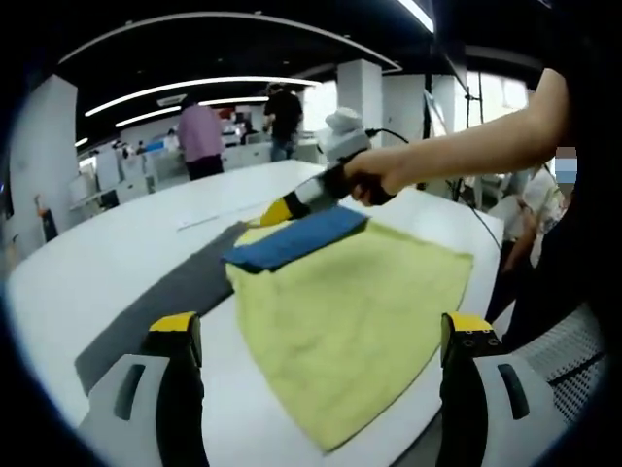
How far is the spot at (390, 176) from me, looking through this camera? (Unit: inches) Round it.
9
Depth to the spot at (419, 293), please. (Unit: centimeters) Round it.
25
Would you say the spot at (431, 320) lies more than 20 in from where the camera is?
no
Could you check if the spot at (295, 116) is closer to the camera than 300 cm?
yes
